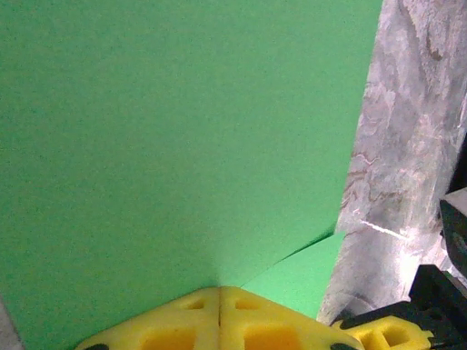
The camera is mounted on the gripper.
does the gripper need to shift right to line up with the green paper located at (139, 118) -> no
